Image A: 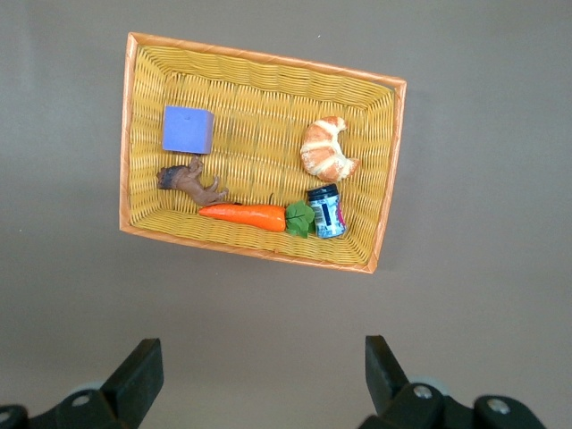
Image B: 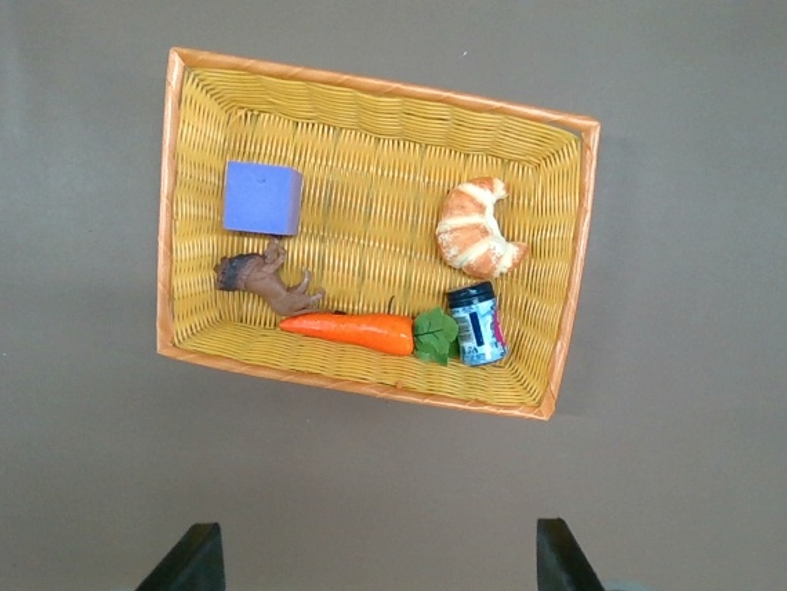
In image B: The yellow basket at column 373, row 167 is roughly 15.7 in across.
